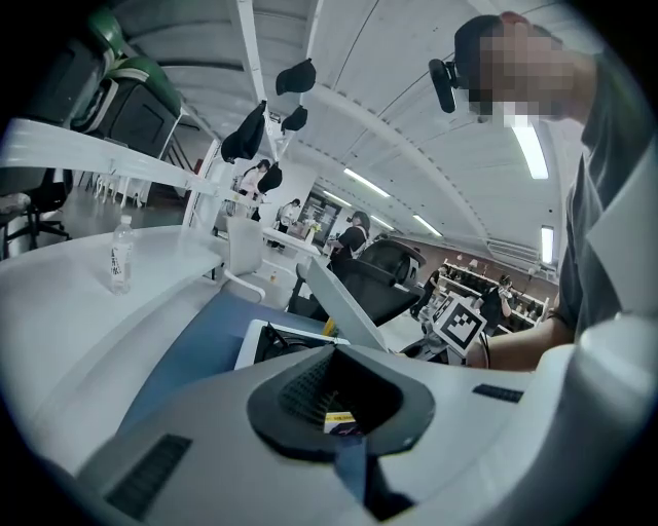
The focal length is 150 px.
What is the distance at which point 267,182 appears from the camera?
115.8 cm

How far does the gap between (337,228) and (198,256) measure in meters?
4.17

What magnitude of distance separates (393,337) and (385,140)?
3.18 metres

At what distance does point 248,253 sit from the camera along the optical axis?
42.43 inches

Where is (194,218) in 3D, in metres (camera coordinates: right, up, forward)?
(-1.296, 0.436, 1.172)

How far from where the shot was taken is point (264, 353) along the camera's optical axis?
29.7cm

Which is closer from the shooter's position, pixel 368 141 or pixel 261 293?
pixel 261 293

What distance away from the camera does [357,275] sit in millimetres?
603

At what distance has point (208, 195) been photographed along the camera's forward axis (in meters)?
1.18

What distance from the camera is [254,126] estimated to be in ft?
1.46

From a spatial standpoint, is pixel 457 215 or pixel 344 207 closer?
pixel 457 215

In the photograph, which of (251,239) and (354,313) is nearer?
(354,313)

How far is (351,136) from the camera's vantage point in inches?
95.58

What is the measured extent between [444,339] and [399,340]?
2667mm

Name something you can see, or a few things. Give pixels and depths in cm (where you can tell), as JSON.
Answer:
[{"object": "water bottle", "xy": [119, 258]}, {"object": "stove", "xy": [269, 340], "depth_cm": 34.3}]

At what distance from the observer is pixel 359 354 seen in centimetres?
8.8

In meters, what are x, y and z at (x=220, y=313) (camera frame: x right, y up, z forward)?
(-0.361, -0.164, 0.434)

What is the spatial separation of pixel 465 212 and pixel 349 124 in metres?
2.79
